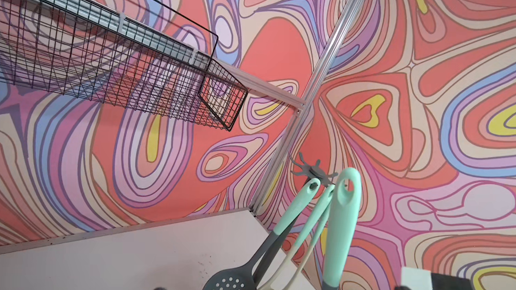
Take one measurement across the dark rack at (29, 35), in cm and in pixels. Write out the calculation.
True span ≈ 16.8 cm
Opposite edges: (81, 98), (101, 5)
Apparent span = √((101 − 81)² + (98 − 5)²) = 95 px
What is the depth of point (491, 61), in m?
0.551
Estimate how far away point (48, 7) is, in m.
0.354
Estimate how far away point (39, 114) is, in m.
0.413
